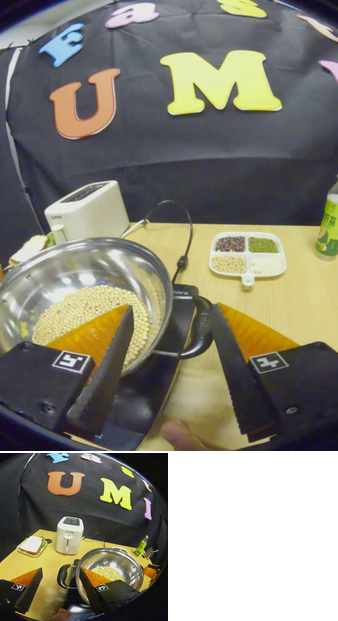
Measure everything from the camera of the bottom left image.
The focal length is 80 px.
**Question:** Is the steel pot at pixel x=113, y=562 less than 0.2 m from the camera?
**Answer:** no

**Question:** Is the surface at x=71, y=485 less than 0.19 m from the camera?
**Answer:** no

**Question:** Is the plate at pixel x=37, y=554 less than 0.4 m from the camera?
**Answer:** yes

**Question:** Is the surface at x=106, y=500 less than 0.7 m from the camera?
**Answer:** yes

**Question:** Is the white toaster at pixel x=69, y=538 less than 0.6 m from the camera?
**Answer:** yes

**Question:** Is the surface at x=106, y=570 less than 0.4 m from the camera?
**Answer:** yes

